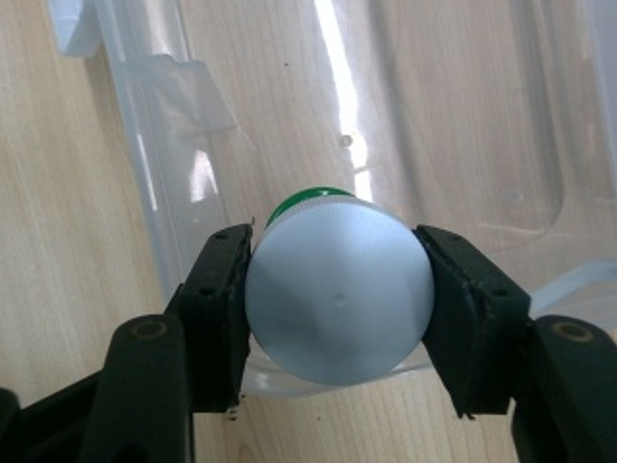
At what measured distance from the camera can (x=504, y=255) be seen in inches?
8.78

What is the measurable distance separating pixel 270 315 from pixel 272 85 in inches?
6.02

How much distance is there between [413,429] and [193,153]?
0.612ft

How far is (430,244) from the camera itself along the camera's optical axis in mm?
96

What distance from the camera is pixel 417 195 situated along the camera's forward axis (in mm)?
218

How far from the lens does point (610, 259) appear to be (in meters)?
0.227

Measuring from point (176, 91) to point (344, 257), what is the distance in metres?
0.161

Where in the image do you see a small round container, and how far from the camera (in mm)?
[338, 299], 86 mm

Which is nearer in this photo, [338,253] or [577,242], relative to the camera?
[338,253]

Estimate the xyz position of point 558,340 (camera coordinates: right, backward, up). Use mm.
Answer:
(39, -67, -17)

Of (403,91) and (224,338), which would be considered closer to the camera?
(224,338)

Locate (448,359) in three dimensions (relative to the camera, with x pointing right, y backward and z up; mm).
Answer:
(27, -83, -25)

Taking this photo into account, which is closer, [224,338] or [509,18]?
[224,338]

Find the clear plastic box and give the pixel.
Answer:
(486, 145)

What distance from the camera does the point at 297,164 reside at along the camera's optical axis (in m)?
0.213

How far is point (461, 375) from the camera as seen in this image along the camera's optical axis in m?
0.078

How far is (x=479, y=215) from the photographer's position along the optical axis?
0.221 m

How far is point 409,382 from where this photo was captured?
225 mm

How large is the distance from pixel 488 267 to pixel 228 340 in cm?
5.2
